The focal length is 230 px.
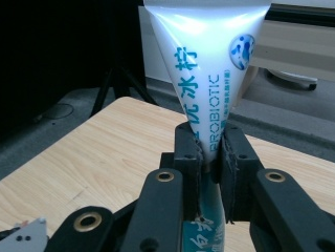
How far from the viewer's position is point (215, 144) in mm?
89

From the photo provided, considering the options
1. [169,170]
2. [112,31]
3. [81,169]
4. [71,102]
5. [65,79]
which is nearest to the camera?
[169,170]

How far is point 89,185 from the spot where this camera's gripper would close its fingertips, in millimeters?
351

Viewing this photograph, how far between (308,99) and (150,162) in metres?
1.501

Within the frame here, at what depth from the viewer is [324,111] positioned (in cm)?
138.9

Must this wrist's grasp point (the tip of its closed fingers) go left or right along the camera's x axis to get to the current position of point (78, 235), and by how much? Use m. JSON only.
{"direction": "left", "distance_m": 0.038}

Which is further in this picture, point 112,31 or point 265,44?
point 112,31

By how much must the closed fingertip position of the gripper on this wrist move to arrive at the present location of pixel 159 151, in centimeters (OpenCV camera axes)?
(-3.3, 4.5, 34.7)

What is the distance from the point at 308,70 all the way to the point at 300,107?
0.363 metres

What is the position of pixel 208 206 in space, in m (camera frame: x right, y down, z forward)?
(0.018, 0.035, 0.097)

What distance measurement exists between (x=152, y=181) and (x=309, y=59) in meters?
1.341

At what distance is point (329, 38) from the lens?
102.0 cm

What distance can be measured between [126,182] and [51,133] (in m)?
1.388

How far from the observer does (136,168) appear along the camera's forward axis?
1.411ft

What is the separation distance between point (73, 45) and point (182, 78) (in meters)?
1.672

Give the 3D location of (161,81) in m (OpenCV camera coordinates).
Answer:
(-0.041, -0.341, 1.759)

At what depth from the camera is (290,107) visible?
145.6cm

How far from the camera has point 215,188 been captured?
3.77 inches

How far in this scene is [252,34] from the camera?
70 mm

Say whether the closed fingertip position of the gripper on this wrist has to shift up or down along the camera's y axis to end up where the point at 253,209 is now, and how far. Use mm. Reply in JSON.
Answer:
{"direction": "down", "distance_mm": 21}

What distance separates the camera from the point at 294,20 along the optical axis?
1009 mm

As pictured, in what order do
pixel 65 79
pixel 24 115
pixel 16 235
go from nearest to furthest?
pixel 16 235 → pixel 24 115 → pixel 65 79

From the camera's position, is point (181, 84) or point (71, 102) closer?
point (181, 84)

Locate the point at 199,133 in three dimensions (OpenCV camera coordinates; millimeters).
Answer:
(12, 3, 87)

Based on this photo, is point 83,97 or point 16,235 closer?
point 16,235

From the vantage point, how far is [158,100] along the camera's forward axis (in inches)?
67.18

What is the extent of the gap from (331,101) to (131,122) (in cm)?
152.8
